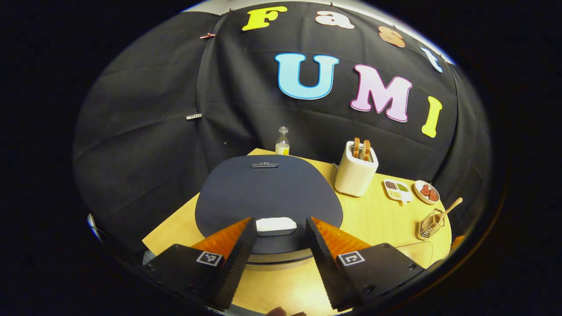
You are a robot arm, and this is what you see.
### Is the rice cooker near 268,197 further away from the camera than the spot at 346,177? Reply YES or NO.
NO

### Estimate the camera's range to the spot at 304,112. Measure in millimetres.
714 millimetres

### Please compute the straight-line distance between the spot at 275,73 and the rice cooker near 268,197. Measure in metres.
0.738 metres

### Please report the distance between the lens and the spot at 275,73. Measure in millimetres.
635 millimetres

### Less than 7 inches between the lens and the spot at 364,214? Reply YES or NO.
NO

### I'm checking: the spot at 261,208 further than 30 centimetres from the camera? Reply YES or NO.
NO

